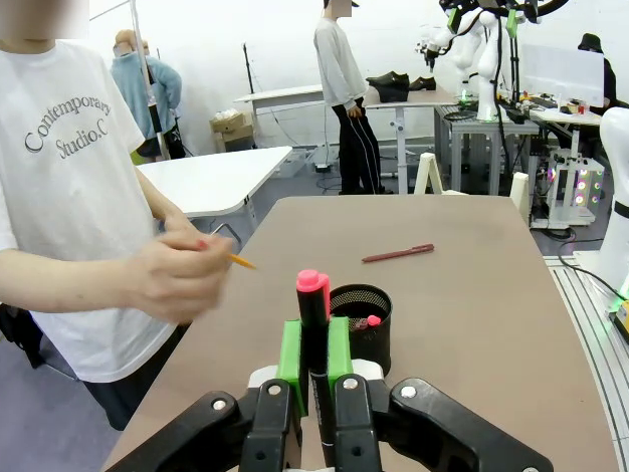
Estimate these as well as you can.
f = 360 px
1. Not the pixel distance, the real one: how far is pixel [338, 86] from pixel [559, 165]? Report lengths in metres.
1.65 m
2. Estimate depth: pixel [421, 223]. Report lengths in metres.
0.76 m
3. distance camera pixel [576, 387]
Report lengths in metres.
0.35 m
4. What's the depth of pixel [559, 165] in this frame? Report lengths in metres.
2.12 m
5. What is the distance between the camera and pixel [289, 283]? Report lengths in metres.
0.63 m
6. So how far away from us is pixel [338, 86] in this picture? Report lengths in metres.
2.34 m
